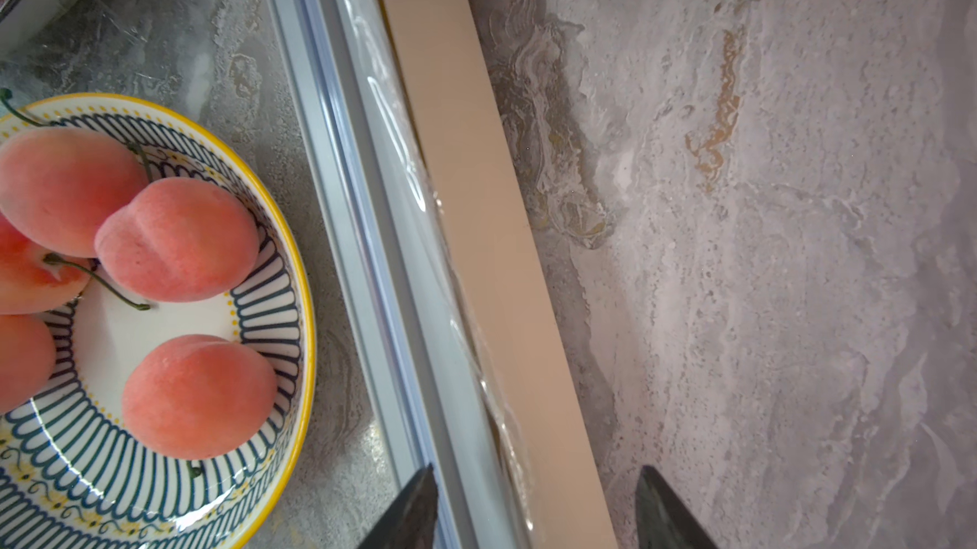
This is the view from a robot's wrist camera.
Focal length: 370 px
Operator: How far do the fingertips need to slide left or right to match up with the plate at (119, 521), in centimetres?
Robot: About 20.1 cm to the left, I think.
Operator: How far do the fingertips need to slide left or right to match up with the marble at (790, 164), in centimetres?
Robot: About 11.8 cm to the right, I think.
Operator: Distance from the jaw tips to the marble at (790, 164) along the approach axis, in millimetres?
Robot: Around 114 mm to go.
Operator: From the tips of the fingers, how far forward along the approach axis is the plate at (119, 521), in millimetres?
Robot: Around 48 mm forward.
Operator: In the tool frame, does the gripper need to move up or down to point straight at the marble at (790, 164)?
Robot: You'd move up.
